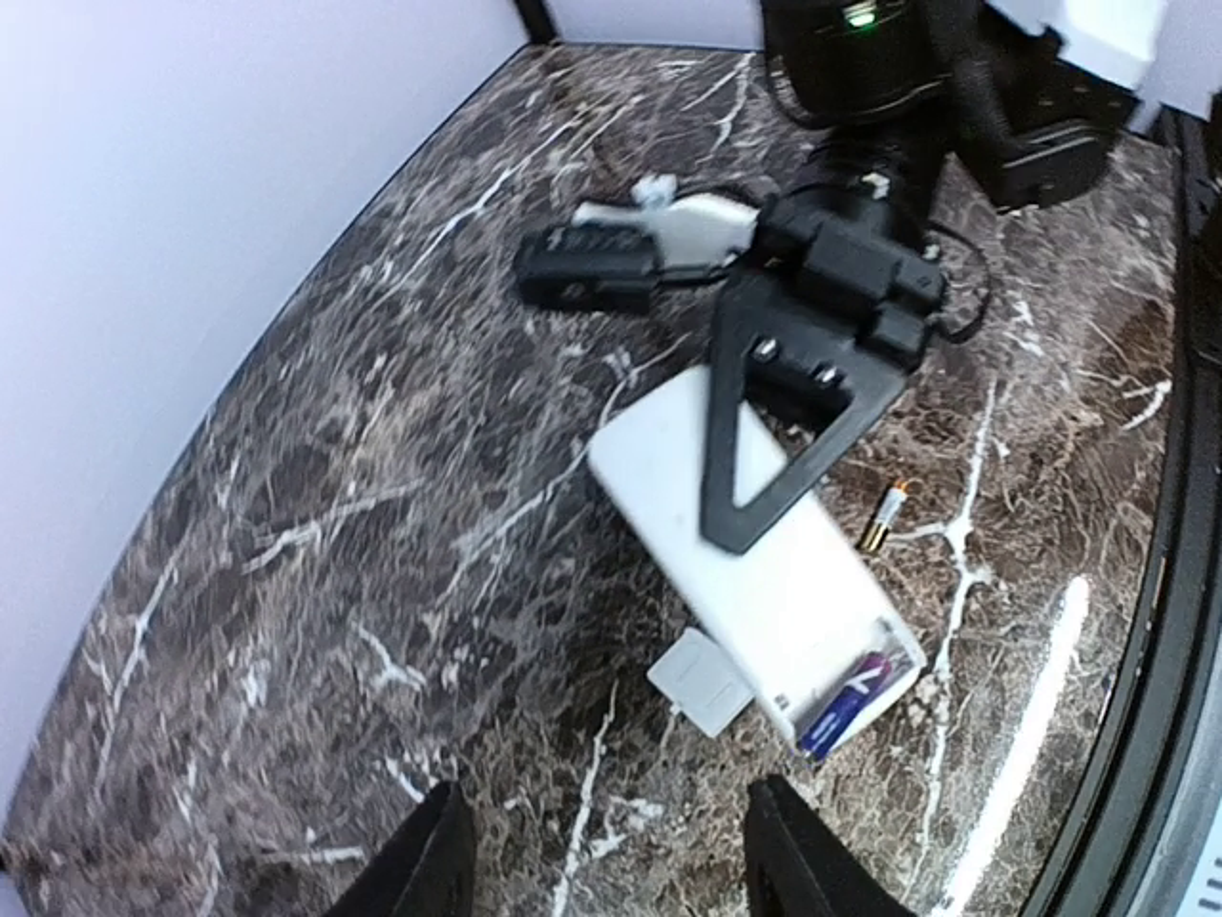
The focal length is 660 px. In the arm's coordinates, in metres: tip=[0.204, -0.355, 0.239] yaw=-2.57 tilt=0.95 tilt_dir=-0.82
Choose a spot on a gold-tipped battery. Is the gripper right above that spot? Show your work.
Gold-tipped battery: pixel (892, 501)
Spot straight below the gripper: (727, 795)
Gap right in the picture ≈ 0.099 m
Gap up in the picture ≈ 0.137 m
Picture right, in the arm's axes = (cos(yaw), sin(yaw)) = (cos(-2.57), sin(-2.57)) = (-0.841, -0.541)
Picture up, in the arm's axes = (-sin(yaw), cos(yaw)) = (0.541, -0.841)
Move = gap right · picture right + gap up · picture up = 0.099 · (-0.841, -0.541) + 0.137 · (0.541, -0.841) = (-0.009, -0.169) m
New position = tip + move = (0.204, -0.355) + (-0.009, -0.169) = (0.195, -0.524) m
Length of the move = √((-0.009)² + (-0.169)²) = 0.169 m
Lined up (within 0.02 m)? 0.169 ≥ 0.02, so no
